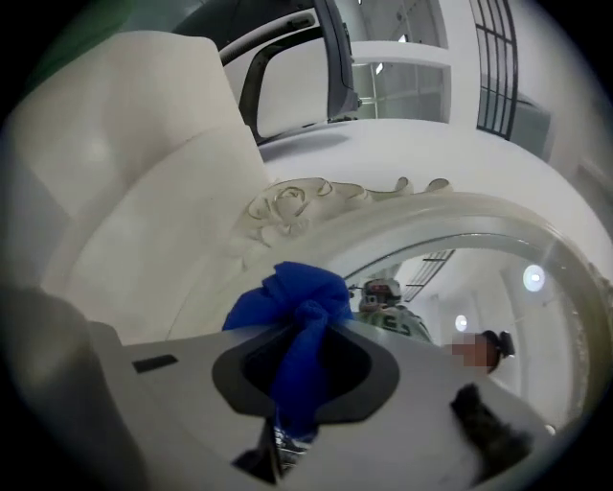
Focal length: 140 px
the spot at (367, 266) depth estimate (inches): 5.6
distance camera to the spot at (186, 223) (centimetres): 15.1
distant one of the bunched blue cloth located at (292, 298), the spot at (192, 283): spot at (192, 283)
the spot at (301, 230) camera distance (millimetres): 178
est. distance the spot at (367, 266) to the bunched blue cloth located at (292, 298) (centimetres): 8.4
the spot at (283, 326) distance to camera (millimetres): 87
